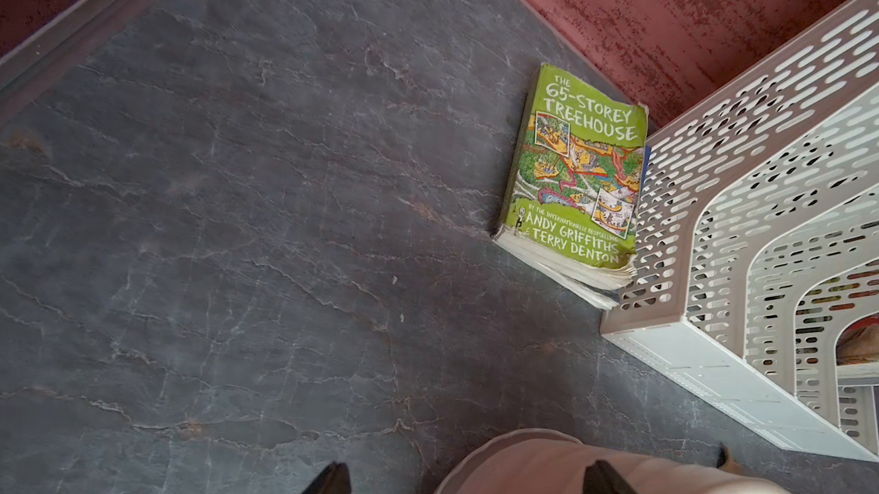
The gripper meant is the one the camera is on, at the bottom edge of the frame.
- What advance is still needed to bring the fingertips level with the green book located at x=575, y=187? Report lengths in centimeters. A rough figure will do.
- The green book located at x=575, y=187 is 27 centimeters ahead.
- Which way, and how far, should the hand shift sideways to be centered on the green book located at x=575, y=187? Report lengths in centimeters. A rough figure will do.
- 10 centimeters right to line up with the green book located at x=575, y=187.
